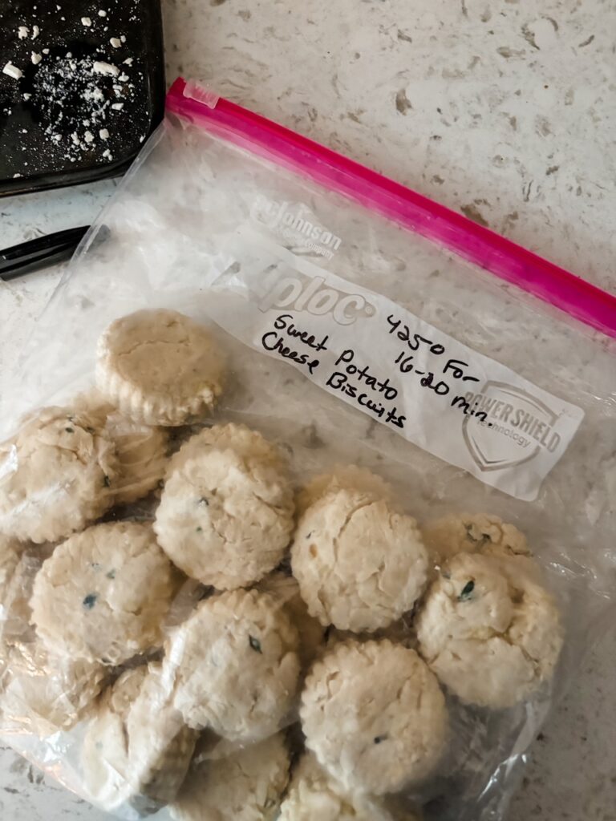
A grasp on the raw biscuit dough round at (374, 717) requires a jaw opening of about 5.4 cm.
